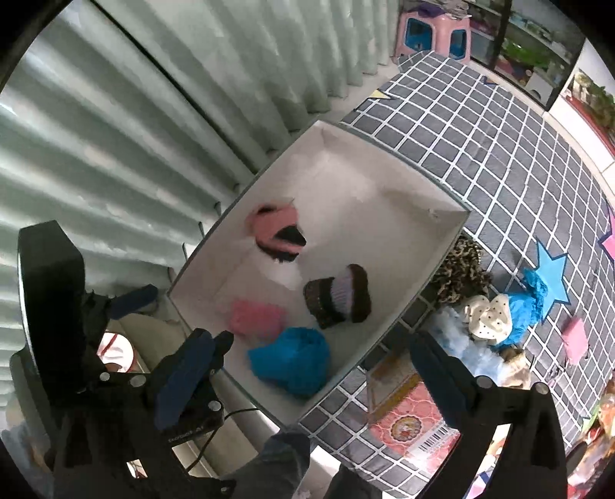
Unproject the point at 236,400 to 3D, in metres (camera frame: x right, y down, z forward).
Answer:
(-0.305, 0.576, 0.830)

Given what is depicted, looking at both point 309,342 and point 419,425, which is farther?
point 309,342

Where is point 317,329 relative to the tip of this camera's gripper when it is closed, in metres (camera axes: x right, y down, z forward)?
(0.008, 0.047, 0.159)

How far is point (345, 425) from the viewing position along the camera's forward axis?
256mm

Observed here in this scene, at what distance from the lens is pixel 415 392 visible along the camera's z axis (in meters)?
0.130

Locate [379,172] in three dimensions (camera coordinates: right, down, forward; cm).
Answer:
(8.5, -10.9, 26.3)

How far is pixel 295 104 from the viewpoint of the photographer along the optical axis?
0.820 m

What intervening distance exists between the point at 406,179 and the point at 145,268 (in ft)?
3.353

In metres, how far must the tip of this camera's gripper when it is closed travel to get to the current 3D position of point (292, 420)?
0.137

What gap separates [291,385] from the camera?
23.6cm

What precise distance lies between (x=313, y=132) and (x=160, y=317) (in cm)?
115.8

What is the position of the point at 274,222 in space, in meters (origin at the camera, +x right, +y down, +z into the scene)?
(-0.041, -0.046, 0.271)

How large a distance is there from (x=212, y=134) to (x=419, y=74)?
632 mm

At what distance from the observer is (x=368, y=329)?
27.4 centimetres

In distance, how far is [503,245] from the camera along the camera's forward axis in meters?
0.254

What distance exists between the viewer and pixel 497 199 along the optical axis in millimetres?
265

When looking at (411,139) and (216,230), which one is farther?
(411,139)

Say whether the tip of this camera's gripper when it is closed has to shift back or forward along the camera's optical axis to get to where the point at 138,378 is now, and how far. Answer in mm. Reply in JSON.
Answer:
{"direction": "back", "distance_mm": 67}

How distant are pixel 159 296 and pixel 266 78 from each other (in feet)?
3.610

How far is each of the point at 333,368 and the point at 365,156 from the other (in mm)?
260

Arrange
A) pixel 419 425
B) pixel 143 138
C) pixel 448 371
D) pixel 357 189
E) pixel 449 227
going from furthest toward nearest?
pixel 143 138 > pixel 357 189 > pixel 449 227 > pixel 419 425 > pixel 448 371

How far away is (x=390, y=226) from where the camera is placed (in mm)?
293

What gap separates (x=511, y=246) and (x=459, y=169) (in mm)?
139

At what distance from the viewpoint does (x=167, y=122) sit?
0.527 m

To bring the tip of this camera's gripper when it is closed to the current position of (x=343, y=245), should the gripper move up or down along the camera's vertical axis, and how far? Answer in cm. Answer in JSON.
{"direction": "up", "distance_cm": 5.8}

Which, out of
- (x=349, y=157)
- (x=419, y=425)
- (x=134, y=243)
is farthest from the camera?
(x=134, y=243)

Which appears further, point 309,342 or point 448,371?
point 309,342
